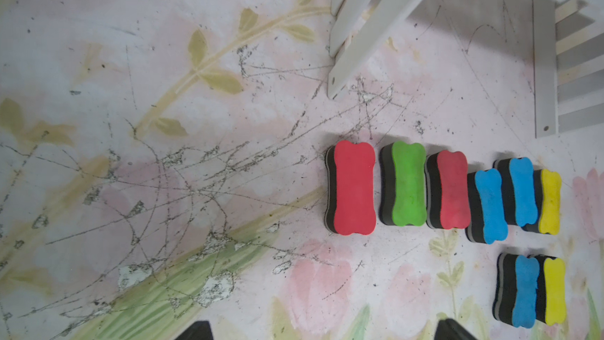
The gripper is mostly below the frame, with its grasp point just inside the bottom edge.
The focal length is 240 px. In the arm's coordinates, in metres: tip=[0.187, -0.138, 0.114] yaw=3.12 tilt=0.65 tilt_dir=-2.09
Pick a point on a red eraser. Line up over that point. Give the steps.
Red eraser: at (355, 219)
Going straight down, the gripper lands at: (281, 279)
Offset right in the image ≈ 0.055 m
Offset up in the image ≈ 0.044 m
Image right, in the arm's axes = (cos(yaw), sin(yaw)) = (cos(3.12), sin(3.12)) = (-1.000, 0.022)
Image up, in the arm's axes = (-sin(yaw), cos(yaw)) = (-0.022, -1.000)
Move = offset right * image right + offset up * image up = 0.055 * (-1.000, 0.022) + 0.044 * (-0.022, -1.000) = (-0.056, -0.043) m
New position = tip + move = (0.187, -0.138) + (-0.056, -0.043) = (0.131, -0.181) m
Length of the move = sqrt((-0.056)^2 + (-0.043)^2) = 0.071 m
Lined up before moving (within 0.02 m)? 0.071 >= 0.02, so no
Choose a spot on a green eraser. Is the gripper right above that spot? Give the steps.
Green eraser: at (402, 157)
Going straight down, the gripper lands at: (281, 279)
Offset right in the image ≈ 0.101 m
Offset up in the image ≈ 0.095 m
Image right, in the arm's axes = (cos(yaw), sin(yaw)) = (cos(3.12), sin(3.12)) = (-1.000, 0.022)
Image up, in the arm's axes = (-sin(yaw), cos(yaw)) = (-0.022, -1.000)
Move = offset right * image right + offset up * image up = 0.101 * (-1.000, 0.022) + 0.095 * (-0.022, -1.000) = (-0.103, -0.093) m
New position = tip + move = (0.187, -0.138) + (-0.103, -0.093) = (0.084, -0.231) m
Length of the move = sqrt((-0.103)^2 + (-0.093)^2) = 0.139 m
Lined up (within 0.02 m)? 0.139 >= 0.02, so no
